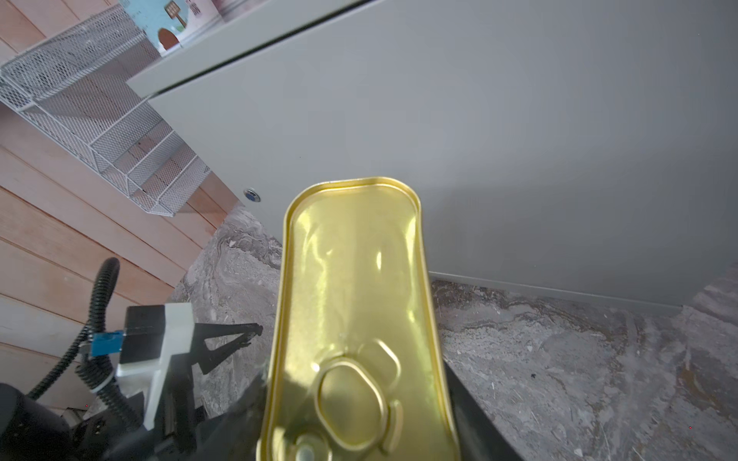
[INFO] the spot at (279, 365) distance from lens: 3.1 inches
[INFO] the spot at (645, 352) z distance from camera: 10.1 inches
[INFO] closer to viewer the spot at (655, 33) vs the spot at (162, 188): the spot at (655, 33)
[INFO] the spot at (645, 352) / the spot at (162, 188) distance: 31.9 inches
